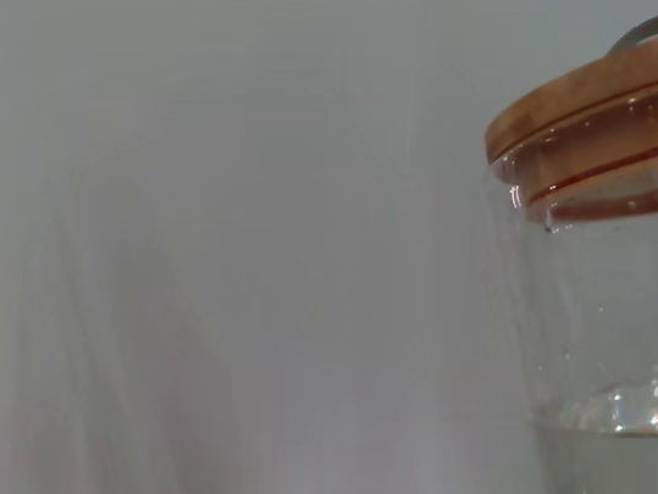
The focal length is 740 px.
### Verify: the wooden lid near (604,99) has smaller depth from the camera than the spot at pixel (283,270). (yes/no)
yes

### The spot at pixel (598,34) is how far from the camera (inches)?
16.3

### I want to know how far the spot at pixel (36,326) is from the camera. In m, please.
1.095

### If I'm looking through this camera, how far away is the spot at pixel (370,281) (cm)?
56.3

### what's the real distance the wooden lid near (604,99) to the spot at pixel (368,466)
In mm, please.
397

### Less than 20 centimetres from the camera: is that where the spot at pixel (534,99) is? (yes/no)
no

